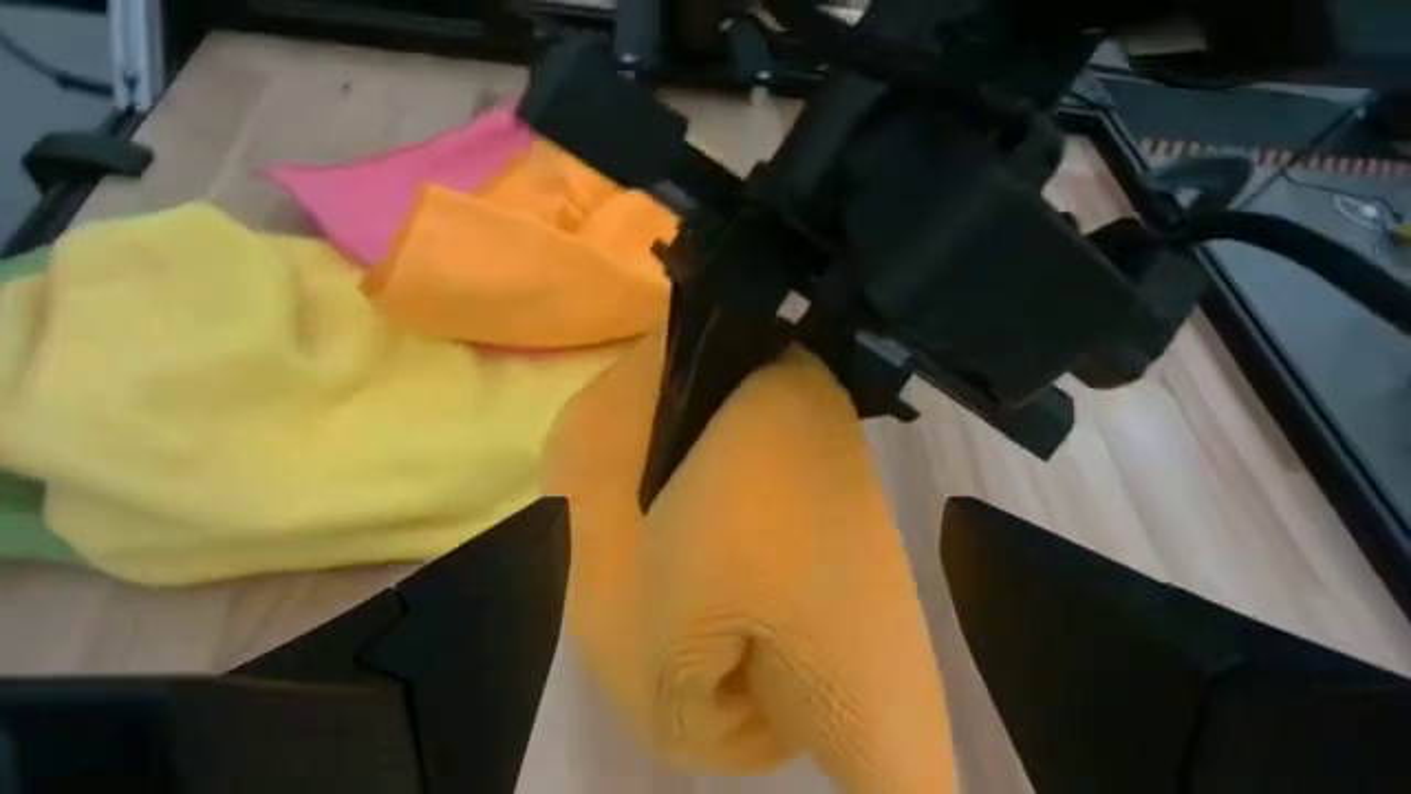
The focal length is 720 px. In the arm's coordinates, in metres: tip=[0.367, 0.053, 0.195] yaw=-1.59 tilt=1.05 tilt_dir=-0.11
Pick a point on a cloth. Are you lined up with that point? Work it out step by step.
Cloth: pixel (256, 437)
Going straight down, the gripper lands at: (703, 668)
Error right in the image ≈ -0.172 m
Error up in the image ≈ 0.120 m
Image right, in the arm's axes = (cos(yaw), sin(yaw)) = (cos(-1.59), sin(-1.59)) = (-0.019, -1.000)
Image up, in the arm's axes = (-sin(yaw), cos(yaw)) = (1.000, -0.019)
Move = error right * image right + error up * image up = -0.172 * (-0.019, -1.000) + 0.120 * (1.000, -0.019) = (0.123, 0.170) m
Goal = tip + move = (0.367, 0.053) + (0.123, 0.170) = (0.490, 0.223) m
Length of the move = sqrt(0.123^2 + 0.170^2) = 0.210 m
Lined up (within 0.02 m)? 0.210 >= 0.02, so no
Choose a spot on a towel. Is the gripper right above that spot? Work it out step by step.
Towel: pixel (521, 267)
Going straight down, the gripper lands at: (703, 668)
Error right in the image ≈ -0.077 m
Error up in the image ≈ 0.212 m
Image right, in the arm's axes = (cos(yaw), sin(yaw)) = (cos(-1.59), sin(-1.59)) = (-0.019, -1.000)
Image up, in the arm's axes = (-sin(yaw), cos(yaw)) = (1.000, -0.019)
Move = error right * image right + error up * image up = -0.077 * (-0.019, -1.000) + 0.212 * (1.000, -0.019) = (0.213, 0.073) m
Goal = tip + move = (0.367, 0.053) + (0.213, 0.073) = (0.580, 0.126) m
Length of the move = sqrt(0.213^2 + 0.073^2) = 0.225 m
Lined up (within 0.02 m)? 0.225 >= 0.02, so no
